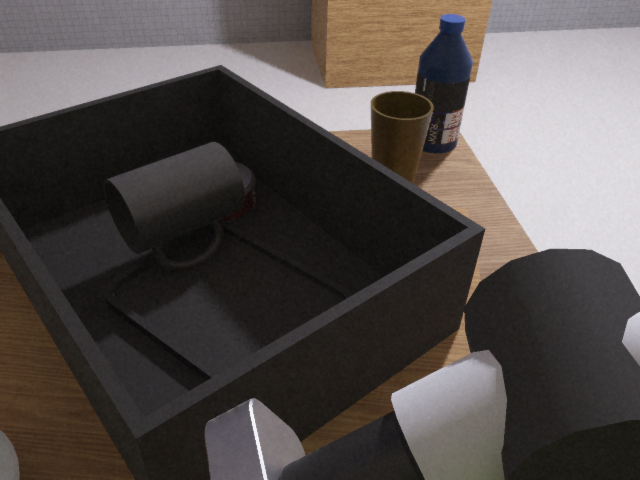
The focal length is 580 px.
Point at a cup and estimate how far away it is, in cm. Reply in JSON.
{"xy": [399, 134], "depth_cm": 63.6}
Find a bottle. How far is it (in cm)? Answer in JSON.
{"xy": [445, 83], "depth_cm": 71.7}
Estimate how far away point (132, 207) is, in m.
0.511
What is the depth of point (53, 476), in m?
0.422
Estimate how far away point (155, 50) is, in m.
2.862
